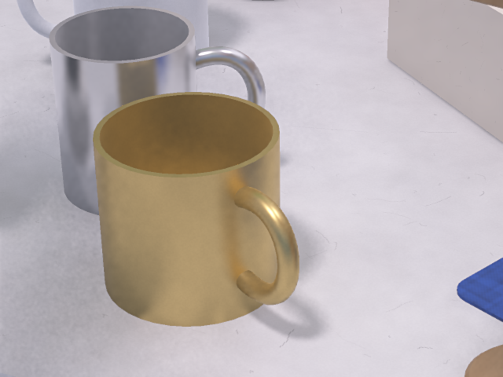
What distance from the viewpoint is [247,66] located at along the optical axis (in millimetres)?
705

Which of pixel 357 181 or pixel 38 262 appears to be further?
pixel 357 181

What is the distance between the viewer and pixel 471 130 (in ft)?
2.580

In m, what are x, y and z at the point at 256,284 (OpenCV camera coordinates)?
(0.002, 0.044, 0.607)

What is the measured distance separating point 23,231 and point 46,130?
0.375ft

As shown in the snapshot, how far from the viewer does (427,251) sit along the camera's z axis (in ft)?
2.206

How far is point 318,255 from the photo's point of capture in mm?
671

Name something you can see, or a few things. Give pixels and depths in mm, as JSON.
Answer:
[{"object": "mug", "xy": [192, 220], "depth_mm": 592}]

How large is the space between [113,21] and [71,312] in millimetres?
178

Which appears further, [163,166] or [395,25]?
[395,25]

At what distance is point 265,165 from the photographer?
600 millimetres

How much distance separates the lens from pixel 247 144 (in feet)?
2.146

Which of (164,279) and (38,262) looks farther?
(38,262)

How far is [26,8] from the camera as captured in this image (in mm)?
842

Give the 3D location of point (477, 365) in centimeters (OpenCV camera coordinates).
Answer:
(9.7, 7.6, 57.8)

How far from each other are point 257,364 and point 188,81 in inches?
6.63

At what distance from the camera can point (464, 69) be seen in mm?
790
